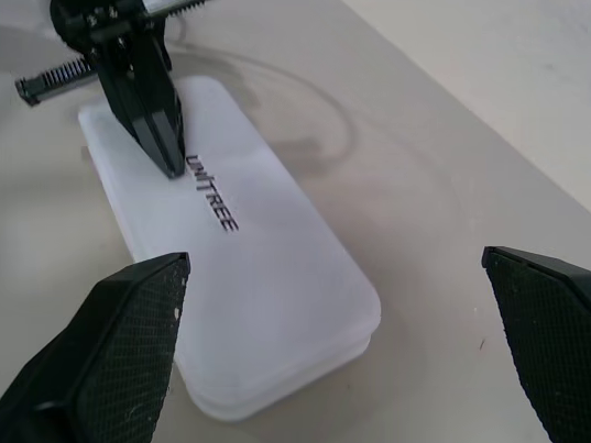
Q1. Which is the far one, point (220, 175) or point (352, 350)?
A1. Of point (220, 175) and point (352, 350), the one farther from the camera is point (220, 175).

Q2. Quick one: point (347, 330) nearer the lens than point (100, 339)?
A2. nope

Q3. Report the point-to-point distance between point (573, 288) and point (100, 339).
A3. Point (573, 288) and point (100, 339) sit about 0.076 m from each other.

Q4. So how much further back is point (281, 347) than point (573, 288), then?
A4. With point (573, 288) set to zero depth, point (281, 347) sits at 0.084 m.

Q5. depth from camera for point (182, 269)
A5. Point (182, 269) appears at a camera distance of 0.100 m.

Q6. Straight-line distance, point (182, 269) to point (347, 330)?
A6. Measured point to point, point (182, 269) and point (347, 330) are 0.082 m apart.

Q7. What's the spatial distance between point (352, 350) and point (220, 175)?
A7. In the real scene, point (352, 350) and point (220, 175) are separated by 0.102 m, point to point.

